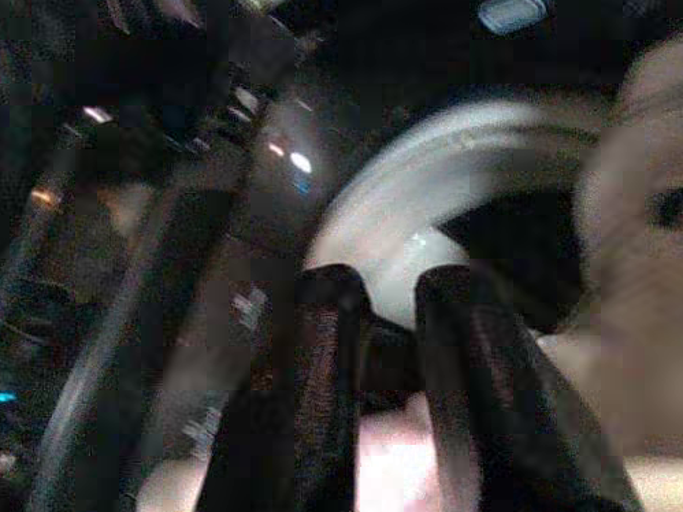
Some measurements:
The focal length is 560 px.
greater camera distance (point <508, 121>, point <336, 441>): point <508, 121>
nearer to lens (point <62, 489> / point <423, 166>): point <62, 489>
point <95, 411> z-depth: 338 millimetres
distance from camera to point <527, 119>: 386 millimetres
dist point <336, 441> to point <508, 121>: 374 millimetres
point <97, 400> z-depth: 338 millimetres
